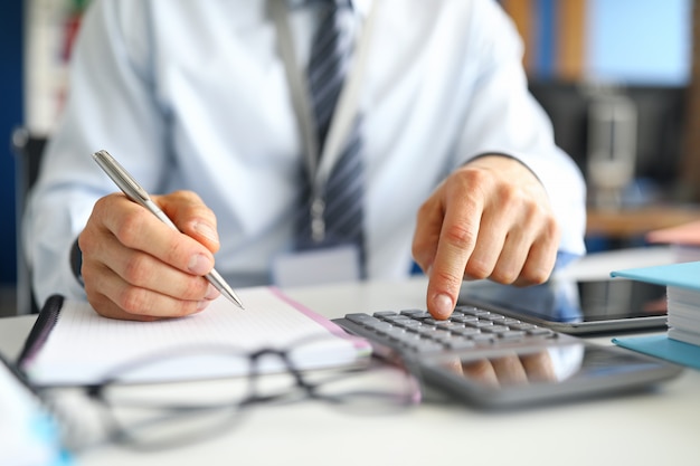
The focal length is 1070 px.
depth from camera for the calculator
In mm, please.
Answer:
476
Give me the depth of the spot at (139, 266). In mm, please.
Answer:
553
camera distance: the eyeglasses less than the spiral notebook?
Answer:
yes
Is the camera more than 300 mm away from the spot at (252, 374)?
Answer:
yes
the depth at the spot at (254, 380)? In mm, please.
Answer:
473
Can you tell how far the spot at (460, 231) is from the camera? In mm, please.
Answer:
582
